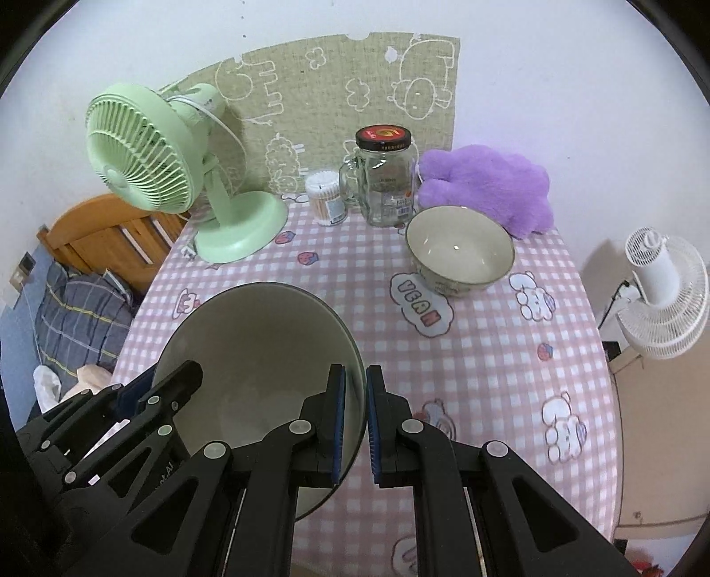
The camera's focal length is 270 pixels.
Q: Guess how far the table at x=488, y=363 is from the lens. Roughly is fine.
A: approx. 0.27 m
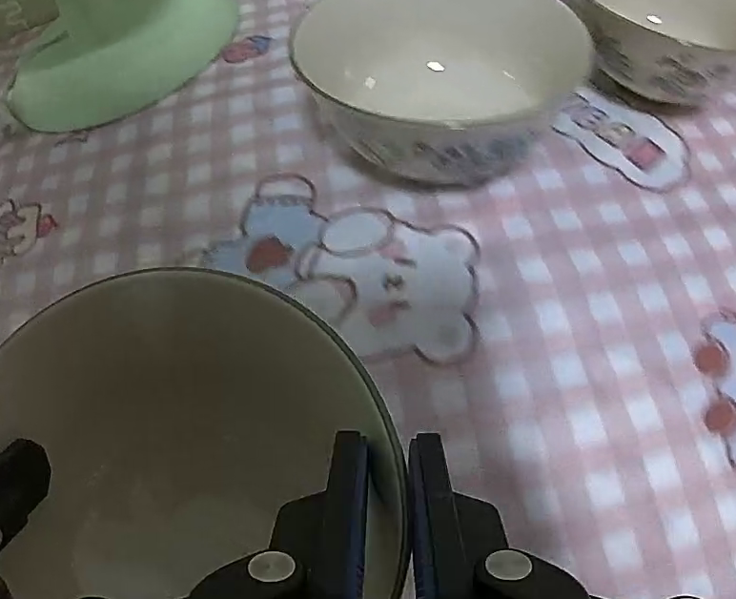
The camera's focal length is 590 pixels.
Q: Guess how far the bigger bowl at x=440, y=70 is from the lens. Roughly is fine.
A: approx. 0.27 m
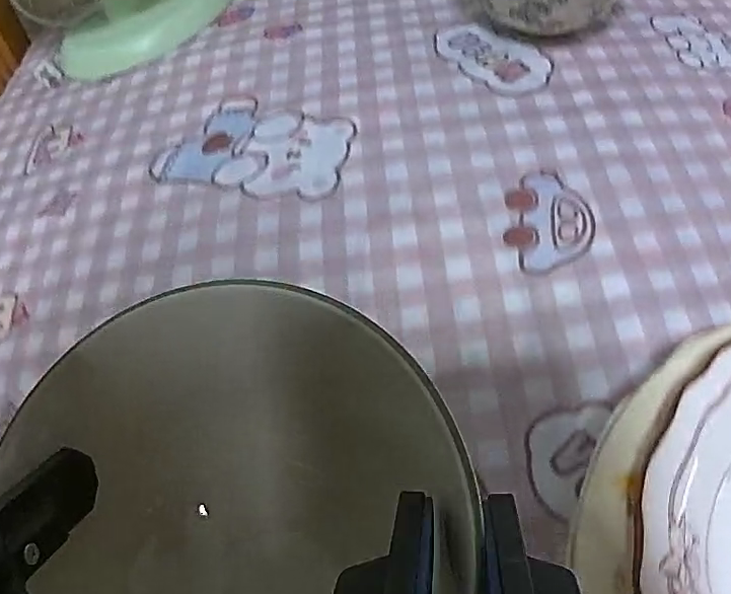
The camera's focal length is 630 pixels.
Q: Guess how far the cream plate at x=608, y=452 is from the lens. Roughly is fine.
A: approx. 0.20 m
